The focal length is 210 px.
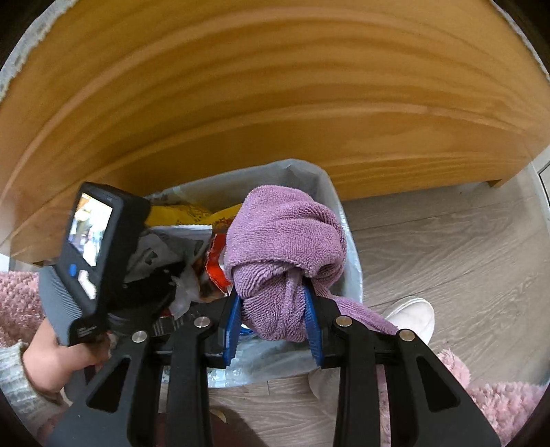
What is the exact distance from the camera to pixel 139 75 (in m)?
0.086

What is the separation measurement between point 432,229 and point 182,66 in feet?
1.598

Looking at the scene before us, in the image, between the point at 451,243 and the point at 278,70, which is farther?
the point at 451,243

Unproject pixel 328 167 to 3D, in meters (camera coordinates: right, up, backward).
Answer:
(0.063, 0.069, -0.232)

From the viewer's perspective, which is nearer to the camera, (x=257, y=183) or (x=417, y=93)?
(x=417, y=93)

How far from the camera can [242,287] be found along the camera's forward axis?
9.0 cm

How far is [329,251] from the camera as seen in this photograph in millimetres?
94

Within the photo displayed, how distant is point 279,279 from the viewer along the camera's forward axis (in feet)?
0.311

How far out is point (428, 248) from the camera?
1.149 feet

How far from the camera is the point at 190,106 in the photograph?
4.89 inches

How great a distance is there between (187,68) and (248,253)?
0.116 m

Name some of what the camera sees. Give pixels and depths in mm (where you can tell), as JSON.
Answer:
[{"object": "wooden panel", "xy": [261, 89], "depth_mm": 122}, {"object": "lined bin", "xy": [352, 268]}, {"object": "bunched purple cloth", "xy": [285, 250], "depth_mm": 87}]

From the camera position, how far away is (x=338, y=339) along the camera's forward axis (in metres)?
0.068

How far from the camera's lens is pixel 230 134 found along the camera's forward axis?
162 mm

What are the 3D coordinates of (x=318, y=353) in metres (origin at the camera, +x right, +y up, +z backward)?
(0.016, -0.045, -0.065)

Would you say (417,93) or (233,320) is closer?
(233,320)

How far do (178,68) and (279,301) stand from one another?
14.4cm

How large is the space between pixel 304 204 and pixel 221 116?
97 mm
